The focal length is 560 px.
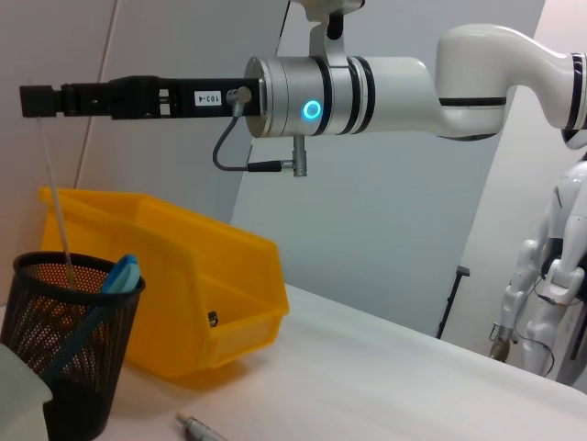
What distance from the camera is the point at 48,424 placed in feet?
1.133

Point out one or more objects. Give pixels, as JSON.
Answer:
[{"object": "thin clear ruler", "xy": [58, 207]}]

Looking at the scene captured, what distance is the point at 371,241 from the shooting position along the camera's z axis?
95.6cm

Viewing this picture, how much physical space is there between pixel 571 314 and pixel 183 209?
1.709 m

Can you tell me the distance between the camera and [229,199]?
0.938 metres

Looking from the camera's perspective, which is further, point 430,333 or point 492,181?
point 492,181

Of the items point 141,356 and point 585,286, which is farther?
point 585,286

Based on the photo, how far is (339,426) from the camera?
1.582 ft

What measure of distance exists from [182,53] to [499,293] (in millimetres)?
2118

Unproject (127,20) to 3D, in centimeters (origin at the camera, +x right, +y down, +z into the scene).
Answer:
(-16.4, -20.8, 58.0)

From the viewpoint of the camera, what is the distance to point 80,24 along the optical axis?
1.718ft

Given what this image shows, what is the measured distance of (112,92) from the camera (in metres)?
0.414

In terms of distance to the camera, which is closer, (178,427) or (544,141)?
(178,427)

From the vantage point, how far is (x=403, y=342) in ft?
2.534

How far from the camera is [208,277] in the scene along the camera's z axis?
1.945 feet

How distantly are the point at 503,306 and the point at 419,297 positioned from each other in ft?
4.820

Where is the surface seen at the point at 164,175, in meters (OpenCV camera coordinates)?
(-0.160, -0.060, 0.728)

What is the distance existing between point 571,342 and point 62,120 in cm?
186.7
